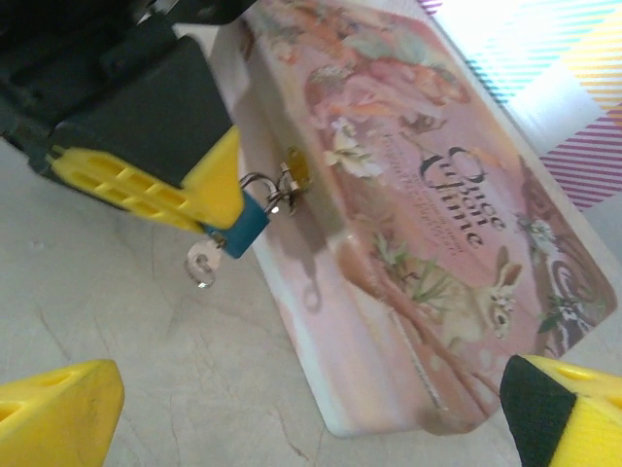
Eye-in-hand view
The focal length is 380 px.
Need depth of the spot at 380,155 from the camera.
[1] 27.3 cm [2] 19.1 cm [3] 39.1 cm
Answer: 2
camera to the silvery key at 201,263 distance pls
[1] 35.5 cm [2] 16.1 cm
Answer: 2
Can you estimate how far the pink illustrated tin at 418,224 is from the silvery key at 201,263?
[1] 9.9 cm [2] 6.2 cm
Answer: 1
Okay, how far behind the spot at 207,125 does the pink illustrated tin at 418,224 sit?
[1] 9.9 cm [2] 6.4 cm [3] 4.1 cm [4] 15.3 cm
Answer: 3
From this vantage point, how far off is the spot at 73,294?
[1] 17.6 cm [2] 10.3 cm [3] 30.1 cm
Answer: 1
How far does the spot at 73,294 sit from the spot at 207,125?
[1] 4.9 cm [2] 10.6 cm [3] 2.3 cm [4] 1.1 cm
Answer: 2
